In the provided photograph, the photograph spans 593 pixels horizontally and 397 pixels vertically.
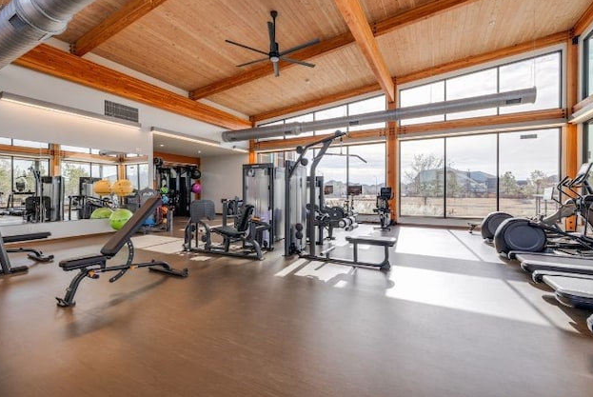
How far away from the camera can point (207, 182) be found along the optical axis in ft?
40.4

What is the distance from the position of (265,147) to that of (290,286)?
8.32 m

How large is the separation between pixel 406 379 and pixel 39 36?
4973 mm

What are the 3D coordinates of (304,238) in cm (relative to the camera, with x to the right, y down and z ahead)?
(15, 75, 526)

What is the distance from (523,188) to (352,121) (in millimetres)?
4868

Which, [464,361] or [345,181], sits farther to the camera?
[345,181]

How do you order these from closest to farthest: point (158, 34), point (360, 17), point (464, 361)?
point (464, 361)
point (360, 17)
point (158, 34)

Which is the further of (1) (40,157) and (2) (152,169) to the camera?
(2) (152,169)

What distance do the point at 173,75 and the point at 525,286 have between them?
8477mm

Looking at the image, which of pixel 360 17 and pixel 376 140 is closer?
pixel 360 17

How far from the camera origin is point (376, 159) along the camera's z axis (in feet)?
30.6

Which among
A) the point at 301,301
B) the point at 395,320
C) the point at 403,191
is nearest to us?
the point at 395,320

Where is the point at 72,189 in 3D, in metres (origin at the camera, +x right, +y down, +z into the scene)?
(-4.97, -0.19, 6.27)

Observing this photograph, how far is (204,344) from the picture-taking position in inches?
76.7

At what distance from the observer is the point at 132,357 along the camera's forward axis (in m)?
1.79

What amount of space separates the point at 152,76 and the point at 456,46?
7838 millimetres

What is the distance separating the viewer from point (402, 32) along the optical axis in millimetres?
6177

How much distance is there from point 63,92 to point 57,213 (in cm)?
253

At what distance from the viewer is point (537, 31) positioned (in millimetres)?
6553

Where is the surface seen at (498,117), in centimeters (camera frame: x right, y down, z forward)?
(527, -211, 729)

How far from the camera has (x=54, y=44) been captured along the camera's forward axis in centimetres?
567

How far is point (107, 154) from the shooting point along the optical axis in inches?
265

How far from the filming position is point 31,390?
4.88 ft
